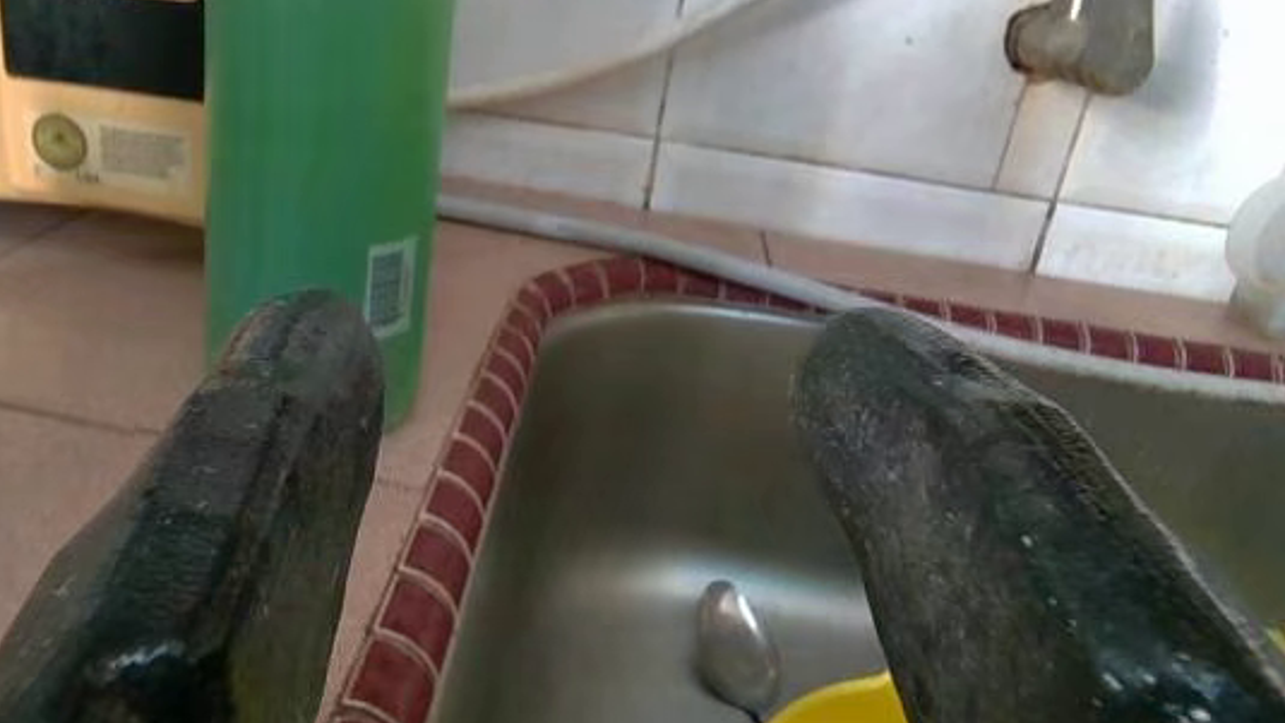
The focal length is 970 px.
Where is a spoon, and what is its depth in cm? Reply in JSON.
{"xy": [736, 642], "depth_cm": 40.7}
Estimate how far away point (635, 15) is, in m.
0.451
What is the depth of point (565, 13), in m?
0.454
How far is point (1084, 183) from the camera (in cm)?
45.2
